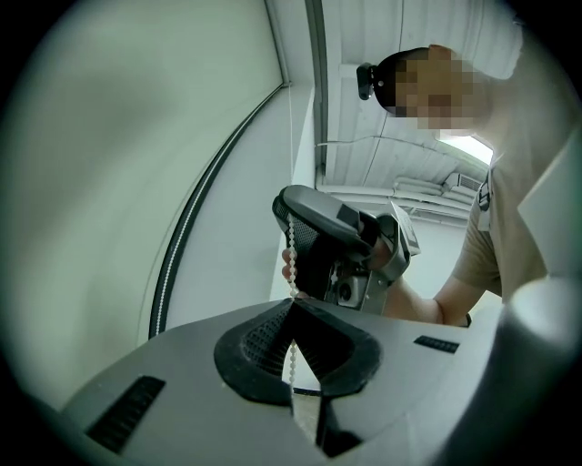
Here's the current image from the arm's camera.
When you look at this photo, can you tell me which of the two, the surface at (237, 213) or the surface at (275, 268), is positioned farther away from the camera that took it?
Options: the surface at (237, 213) | the surface at (275, 268)
Answer: the surface at (237, 213)
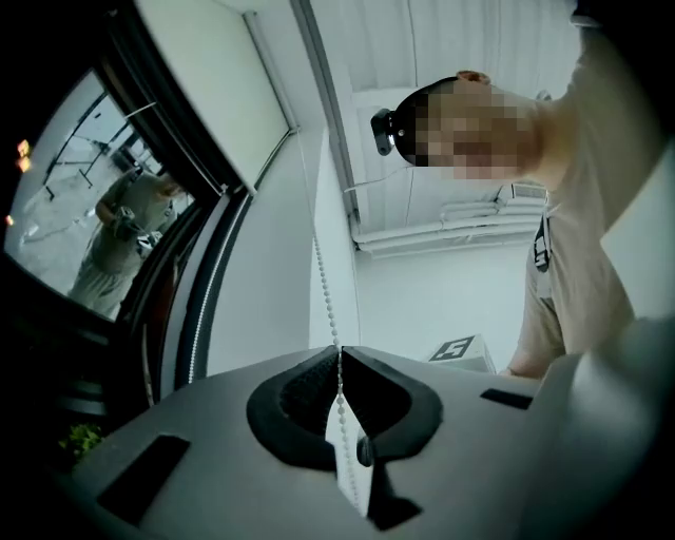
When you look at this photo, can you tell me which of the two, the surface at (451, 292) or the surface at (308, 166), is positioned farther away from the camera that took it?
Options: the surface at (451, 292) | the surface at (308, 166)
Answer: the surface at (451, 292)
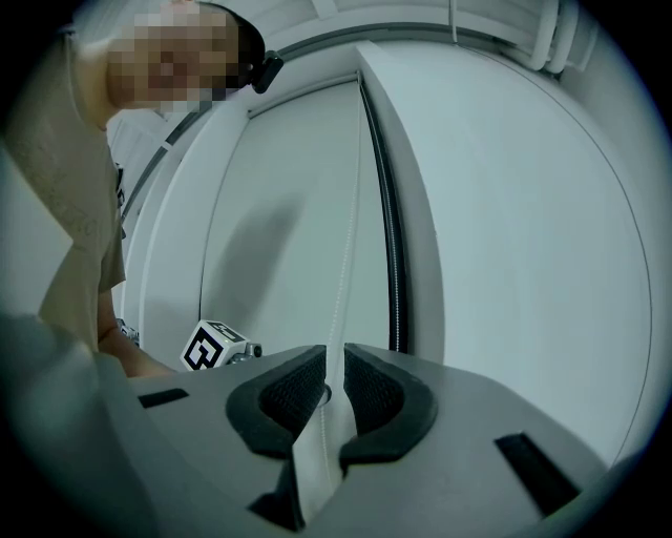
When you look at this photo, can you tell me which of the two, the surface at (266, 250) or the surface at (386, 367), is positioned farther away from the camera that took it?
Options: the surface at (386, 367) | the surface at (266, 250)
Answer: the surface at (266, 250)
